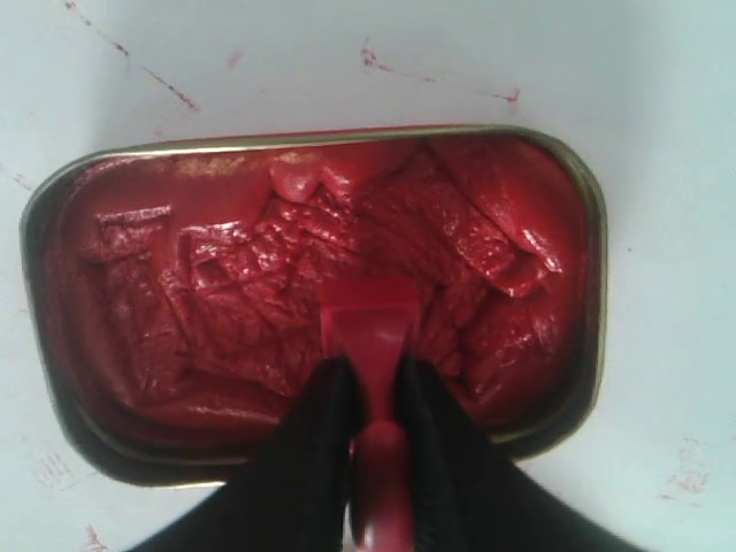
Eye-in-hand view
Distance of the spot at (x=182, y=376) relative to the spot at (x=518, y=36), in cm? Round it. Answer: 12
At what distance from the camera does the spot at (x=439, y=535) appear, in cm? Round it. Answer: 7
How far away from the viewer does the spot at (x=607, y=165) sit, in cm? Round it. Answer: 15
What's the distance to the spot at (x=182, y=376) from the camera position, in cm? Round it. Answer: 15
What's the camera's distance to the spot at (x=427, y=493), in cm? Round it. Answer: 8
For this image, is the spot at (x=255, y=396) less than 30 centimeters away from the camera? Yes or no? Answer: Yes.
